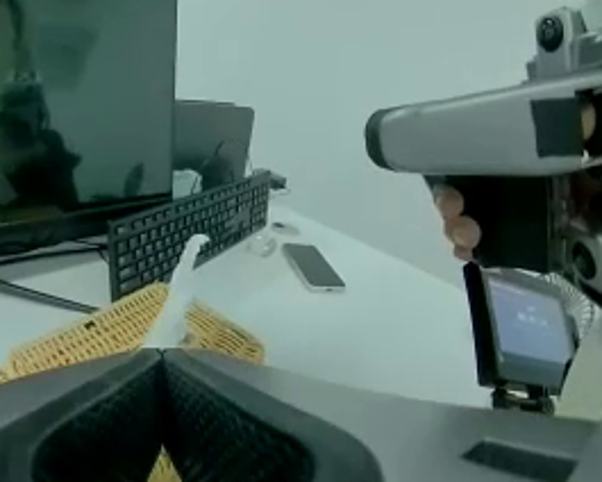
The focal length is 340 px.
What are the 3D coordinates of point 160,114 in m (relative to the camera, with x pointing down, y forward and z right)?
(-0.171, 0.415, -0.181)

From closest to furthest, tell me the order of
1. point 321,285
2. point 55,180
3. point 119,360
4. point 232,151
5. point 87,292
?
point 119,360 < point 55,180 < point 87,292 < point 321,285 < point 232,151

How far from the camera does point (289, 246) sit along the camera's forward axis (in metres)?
0.69

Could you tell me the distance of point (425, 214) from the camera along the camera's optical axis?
138.1 centimetres

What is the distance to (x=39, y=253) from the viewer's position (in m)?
0.43

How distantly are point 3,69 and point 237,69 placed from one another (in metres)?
1.63

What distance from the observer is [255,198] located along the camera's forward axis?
0.70 meters

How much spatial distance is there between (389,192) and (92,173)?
4.090ft

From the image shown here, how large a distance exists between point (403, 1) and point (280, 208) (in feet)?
3.31

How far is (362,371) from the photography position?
0.45 metres

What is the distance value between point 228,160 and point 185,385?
62.3cm

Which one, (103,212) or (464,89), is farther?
(464,89)

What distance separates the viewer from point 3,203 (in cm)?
26.5

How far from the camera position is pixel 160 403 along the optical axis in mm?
103

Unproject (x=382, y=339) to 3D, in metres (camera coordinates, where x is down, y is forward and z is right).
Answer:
(0.139, 0.523, 0.119)

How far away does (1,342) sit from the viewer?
270 mm

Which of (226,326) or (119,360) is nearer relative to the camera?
(119,360)

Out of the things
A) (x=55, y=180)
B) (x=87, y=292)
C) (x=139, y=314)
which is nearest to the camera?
(x=139, y=314)

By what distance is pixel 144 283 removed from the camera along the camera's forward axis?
1.395 feet

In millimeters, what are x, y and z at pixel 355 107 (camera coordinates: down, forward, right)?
(-537, 1433, 248)

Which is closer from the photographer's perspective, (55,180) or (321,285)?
(55,180)

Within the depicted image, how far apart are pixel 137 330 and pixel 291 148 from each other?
4.788 feet

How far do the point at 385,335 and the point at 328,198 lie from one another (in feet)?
3.59
